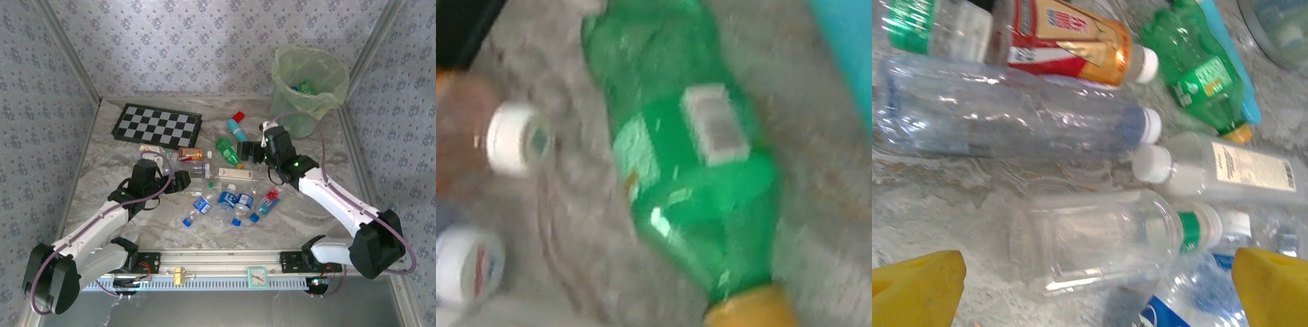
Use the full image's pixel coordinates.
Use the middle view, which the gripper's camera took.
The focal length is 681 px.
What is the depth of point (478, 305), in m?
0.29
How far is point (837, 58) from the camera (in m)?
0.29
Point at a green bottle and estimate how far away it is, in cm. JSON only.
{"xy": [691, 150], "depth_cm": 24.7}
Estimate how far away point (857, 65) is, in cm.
27.6
